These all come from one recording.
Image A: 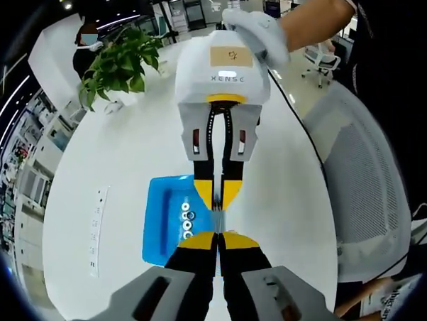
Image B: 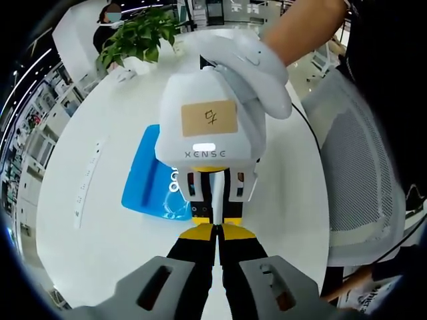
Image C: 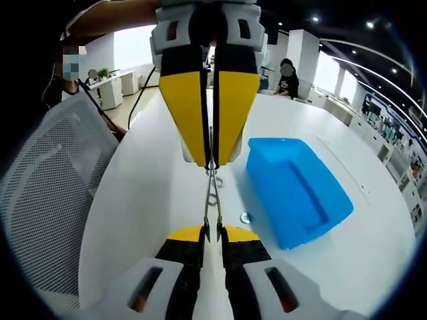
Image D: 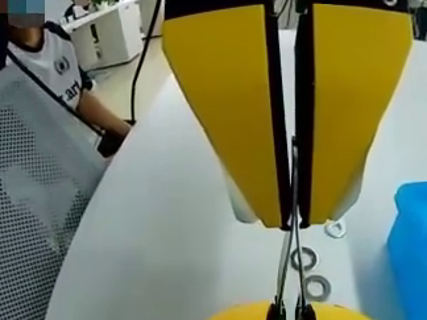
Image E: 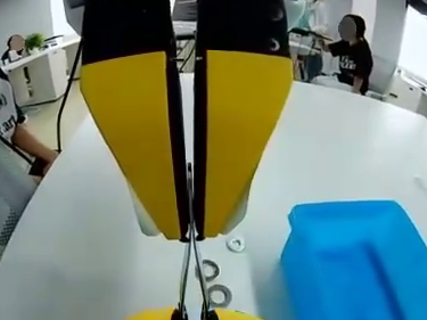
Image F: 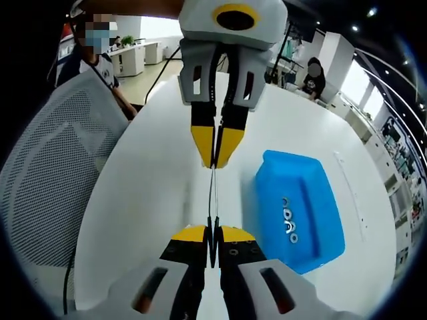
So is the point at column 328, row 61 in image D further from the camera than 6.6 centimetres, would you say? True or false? false
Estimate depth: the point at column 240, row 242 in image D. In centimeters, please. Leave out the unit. 19.2
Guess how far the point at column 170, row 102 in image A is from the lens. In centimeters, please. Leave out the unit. 51.7
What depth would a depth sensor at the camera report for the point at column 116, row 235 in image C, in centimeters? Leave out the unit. 12.7
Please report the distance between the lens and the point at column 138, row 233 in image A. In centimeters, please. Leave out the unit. 28.0
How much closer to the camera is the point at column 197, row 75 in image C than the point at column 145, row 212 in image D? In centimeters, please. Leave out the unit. 17.6
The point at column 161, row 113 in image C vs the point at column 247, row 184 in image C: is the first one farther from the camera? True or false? true
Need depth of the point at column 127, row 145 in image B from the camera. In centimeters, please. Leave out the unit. 31.0
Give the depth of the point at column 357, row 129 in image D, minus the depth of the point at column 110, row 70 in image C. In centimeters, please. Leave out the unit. -277.2
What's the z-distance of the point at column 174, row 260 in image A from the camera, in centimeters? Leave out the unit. 6.4
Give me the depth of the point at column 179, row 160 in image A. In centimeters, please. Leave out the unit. 36.5
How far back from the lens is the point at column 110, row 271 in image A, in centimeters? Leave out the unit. 22.6
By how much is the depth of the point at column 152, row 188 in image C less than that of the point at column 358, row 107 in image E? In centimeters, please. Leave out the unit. 37.2
